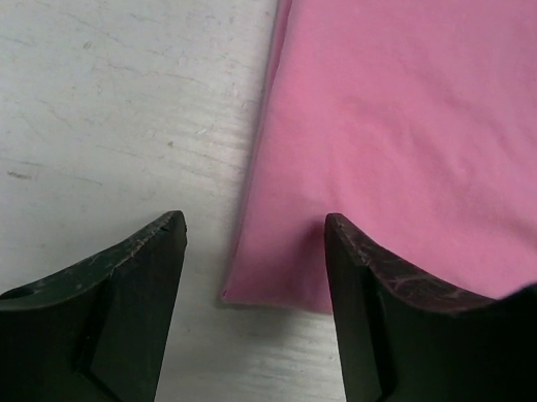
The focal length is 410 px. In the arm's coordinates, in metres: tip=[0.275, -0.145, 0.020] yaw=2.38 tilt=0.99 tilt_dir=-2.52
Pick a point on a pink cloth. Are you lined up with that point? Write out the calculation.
Pink cloth: pixel (435, 109)
Spot straight below the gripper: (250, 221)
Offset right in the picture ≈ 0.082 m
Offset up in the picture ≈ 0.048 m
Picture right, in the arm's axes = (cos(yaw), sin(yaw)) = (cos(2.38), sin(2.38)) = (-0.724, 0.690)
Picture up, in the arm's axes = (-sin(yaw), cos(yaw)) = (-0.690, -0.724)
Move = offset right × picture right + offset up × picture up = 0.082 × (-0.724, 0.690) + 0.048 × (-0.690, -0.724) = (-0.092, 0.022) m
Target = tip + move = (0.275, -0.145) + (-0.092, 0.022) = (0.183, -0.123) m
Distance to move = √((-0.092)² + 0.022²) = 0.095 m
Lined up (within 0.02 m)? 0.095 ≥ 0.02, so no
